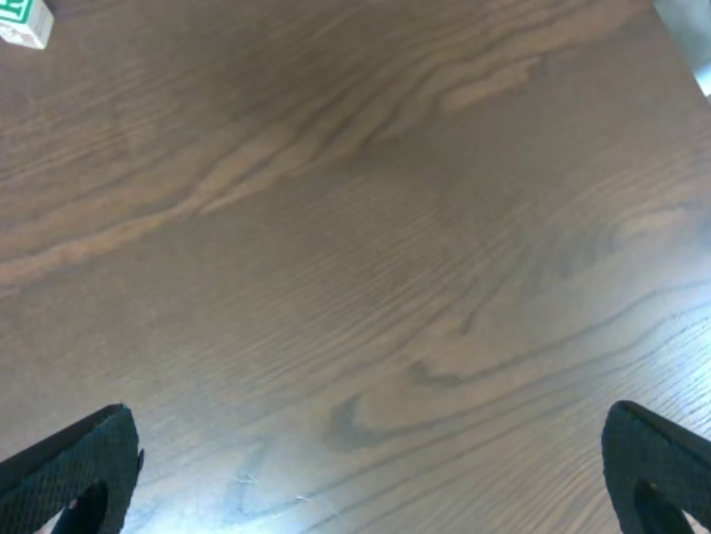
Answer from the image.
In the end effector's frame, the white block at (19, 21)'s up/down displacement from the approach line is nine centimetres up.
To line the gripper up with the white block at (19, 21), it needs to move twenty-five centimetres to the left.
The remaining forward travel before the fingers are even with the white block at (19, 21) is thirty-one centimetres.
